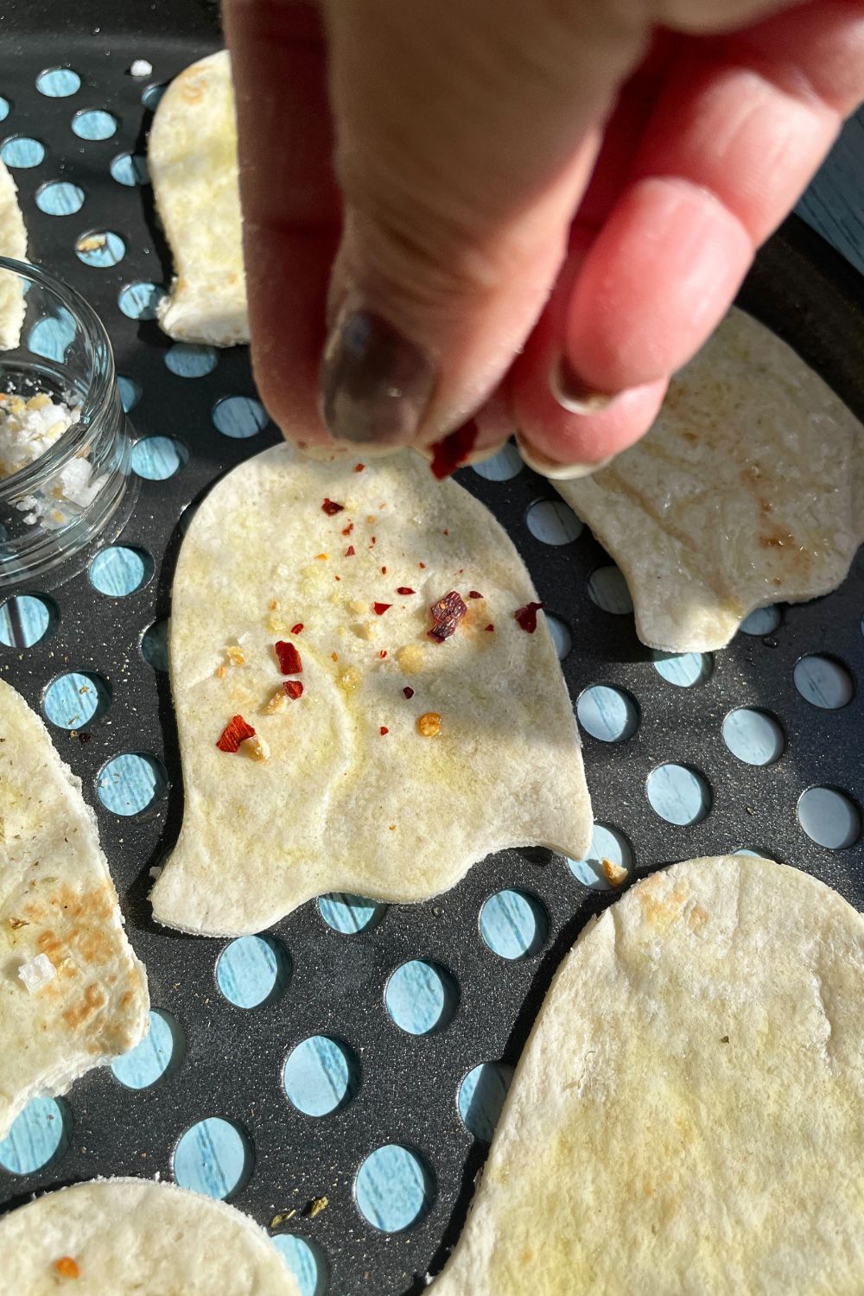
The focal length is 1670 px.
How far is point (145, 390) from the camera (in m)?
0.30
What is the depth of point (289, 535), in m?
0.28
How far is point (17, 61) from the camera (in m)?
0.34
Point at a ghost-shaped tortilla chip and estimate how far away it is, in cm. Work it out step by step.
Position in the image: (358, 695)
Opposite edges: (346, 889), (373, 461)
Span in pixels = sqrt((373 - 346)**2 + (889 - 461)**2) = 429 px
True span ~ 6.8 cm
Depth = focal length * true span / span in pixels = 1670 * 6.8 / 429 = 26.5 cm
